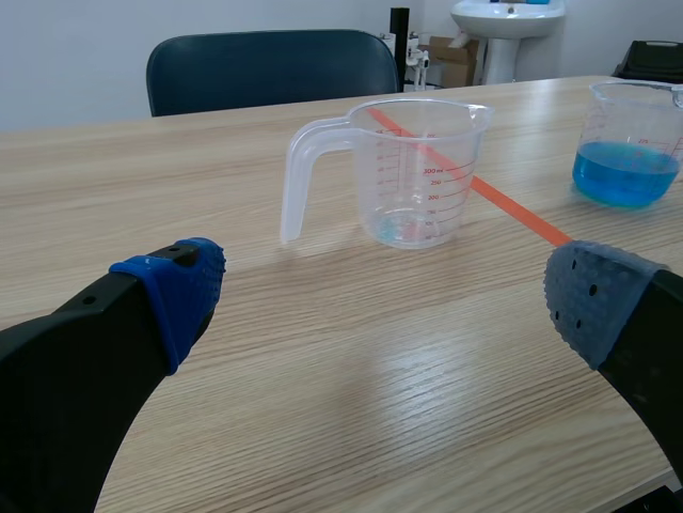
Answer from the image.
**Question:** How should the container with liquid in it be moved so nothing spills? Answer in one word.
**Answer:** Slowly

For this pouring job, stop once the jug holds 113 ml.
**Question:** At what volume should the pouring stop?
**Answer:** At 113 ml

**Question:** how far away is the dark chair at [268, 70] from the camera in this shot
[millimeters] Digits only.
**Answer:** 692

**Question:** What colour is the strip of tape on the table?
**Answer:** The strip of tape is orange.

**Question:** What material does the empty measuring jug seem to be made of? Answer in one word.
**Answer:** Plastic

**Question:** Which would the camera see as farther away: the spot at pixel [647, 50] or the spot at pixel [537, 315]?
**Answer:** spot at pixel [647, 50]

